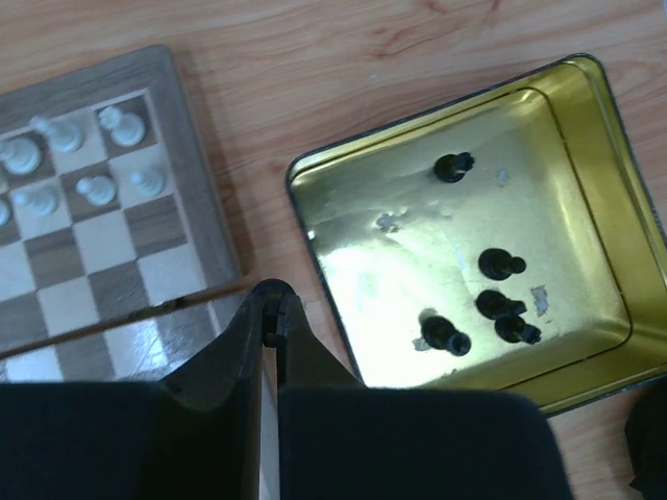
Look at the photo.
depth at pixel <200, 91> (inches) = 10.8
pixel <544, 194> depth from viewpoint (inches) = 11.3
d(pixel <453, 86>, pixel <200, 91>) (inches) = 6.2
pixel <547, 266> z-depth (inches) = 11.3
